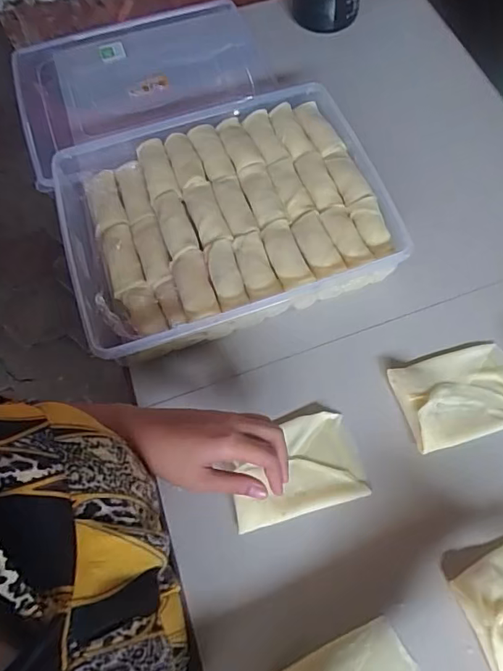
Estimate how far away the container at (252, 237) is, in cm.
59.6
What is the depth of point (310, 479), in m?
0.486
